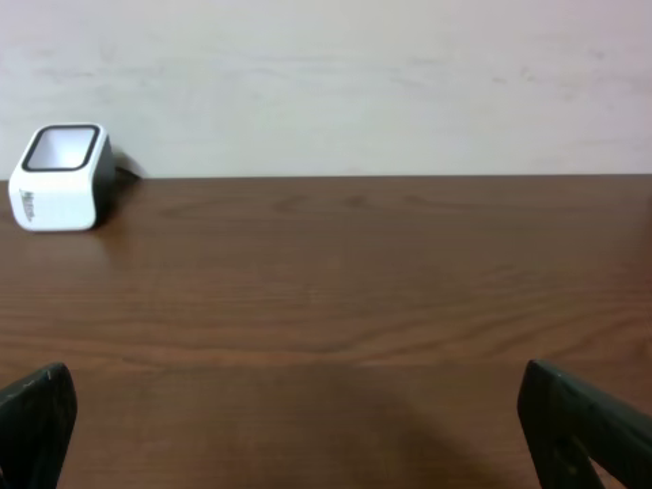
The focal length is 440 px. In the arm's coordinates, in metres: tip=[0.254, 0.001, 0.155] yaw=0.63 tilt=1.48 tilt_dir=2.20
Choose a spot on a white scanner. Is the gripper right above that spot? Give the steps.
White scanner: pixel (60, 178)
Spot straight below the gripper: below the picture
Gap right in the picture ≈ -0.244 m
Gap up in the picture ≈ 0.358 m
Picture right, in the arm's axes = (cos(yaw), sin(yaw)) = (cos(0.63), sin(0.63)) = (0.808, 0.589)
Picture up, in the arm's axes = (-sin(yaw), cos(yaw)) = (-0.589, 0.808)
Move = gap right × picture right + gap up × picture up = -0.244 × (0.808, 0.589) + 0.358 × (-0.589, 0.808) = (-0.408, 0.146) m
New position = tip + move = (0.254, 0.001) + (-0.408, 0.146) = (-0.154, 0.147) m
Length of the move = √((-0.408)² + 0.146²) = 0.433 m
Lined up (within 0.02 m)? 0.433 ≥ 0.02, so no
